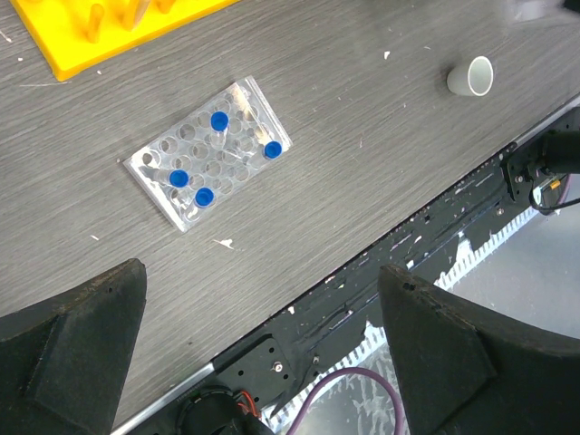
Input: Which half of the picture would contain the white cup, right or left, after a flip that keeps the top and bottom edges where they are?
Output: left
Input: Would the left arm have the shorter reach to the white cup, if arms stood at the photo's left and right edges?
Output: no
